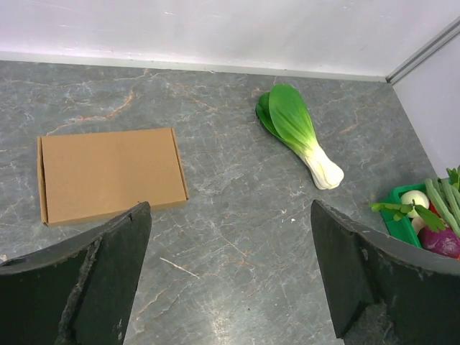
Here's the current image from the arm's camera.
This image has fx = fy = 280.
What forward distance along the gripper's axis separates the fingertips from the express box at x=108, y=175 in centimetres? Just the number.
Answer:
18.9
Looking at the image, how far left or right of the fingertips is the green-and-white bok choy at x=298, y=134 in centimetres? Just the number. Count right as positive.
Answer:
13.2
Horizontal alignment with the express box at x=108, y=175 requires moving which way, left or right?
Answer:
left
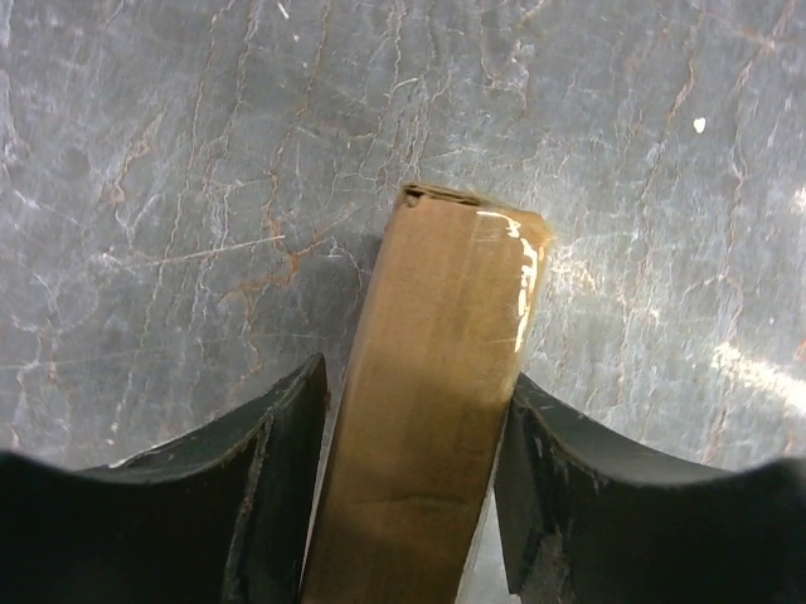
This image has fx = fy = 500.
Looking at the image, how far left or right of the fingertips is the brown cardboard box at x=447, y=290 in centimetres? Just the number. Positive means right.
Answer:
1.0
